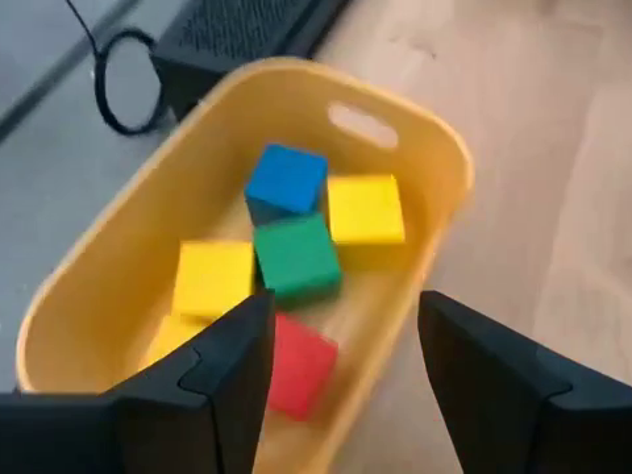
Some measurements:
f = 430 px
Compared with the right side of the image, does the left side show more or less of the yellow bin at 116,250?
More
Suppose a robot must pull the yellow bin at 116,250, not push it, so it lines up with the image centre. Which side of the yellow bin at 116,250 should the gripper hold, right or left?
Right
